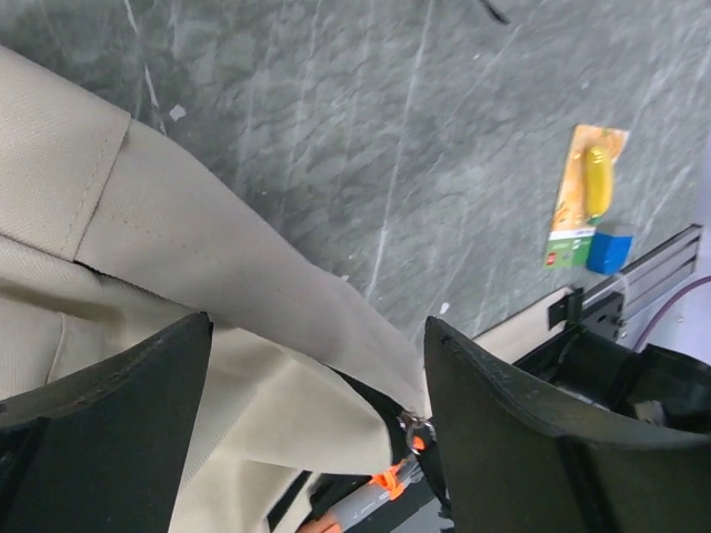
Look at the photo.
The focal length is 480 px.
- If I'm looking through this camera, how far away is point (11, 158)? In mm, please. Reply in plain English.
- The depth of point (11, 158) is 127 mm.
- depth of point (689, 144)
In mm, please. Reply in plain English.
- Point (689, 144) has a depth from the camera of 547 mm.
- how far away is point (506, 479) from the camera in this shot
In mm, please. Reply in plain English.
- The picture puts point (506, 479) at a depth of 76 mm.
